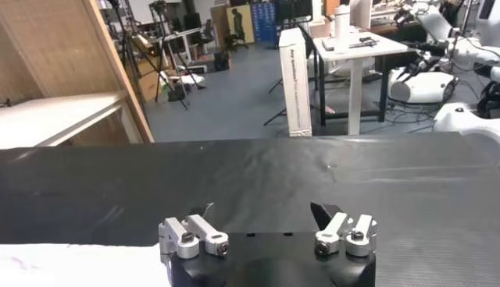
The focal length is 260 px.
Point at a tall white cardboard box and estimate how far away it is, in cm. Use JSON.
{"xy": [292, 42], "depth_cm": 115.9}
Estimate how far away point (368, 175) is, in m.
0.42
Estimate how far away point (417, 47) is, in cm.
117.1
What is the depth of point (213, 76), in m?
4.72
